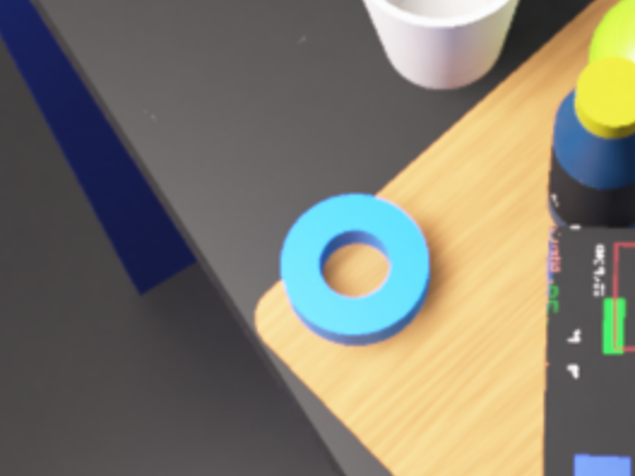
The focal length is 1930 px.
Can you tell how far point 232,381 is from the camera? Roughly 1773 millimeters from the viewpoint.
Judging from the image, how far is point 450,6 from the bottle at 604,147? Somewhere around 163 millimeters.
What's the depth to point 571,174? I'd say 802 millimeters.
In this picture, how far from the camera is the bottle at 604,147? I'd say 776 millimeters.
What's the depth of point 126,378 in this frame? Depth: 1781 millimeters.
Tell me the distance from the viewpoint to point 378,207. Its depth is about 862 millimeters.
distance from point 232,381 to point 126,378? 98 millimeters
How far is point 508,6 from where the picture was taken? Close to 826 millimeters.
